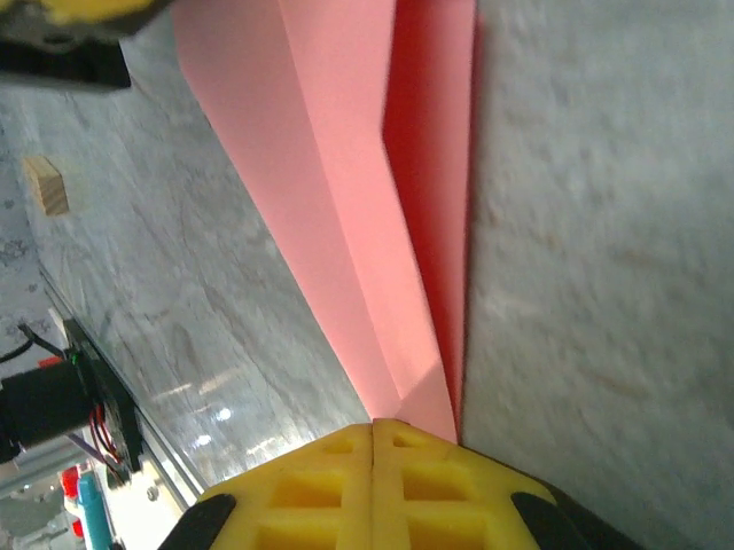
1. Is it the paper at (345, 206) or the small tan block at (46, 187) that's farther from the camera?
the small tan block
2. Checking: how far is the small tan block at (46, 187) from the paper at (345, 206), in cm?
~31.5 centimetres
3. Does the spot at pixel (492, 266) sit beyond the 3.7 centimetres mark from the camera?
yep
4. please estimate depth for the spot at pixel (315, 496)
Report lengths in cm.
~7.3 centimetres
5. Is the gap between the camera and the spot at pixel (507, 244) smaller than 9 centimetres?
yep
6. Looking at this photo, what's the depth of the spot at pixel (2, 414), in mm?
~338 millimetres
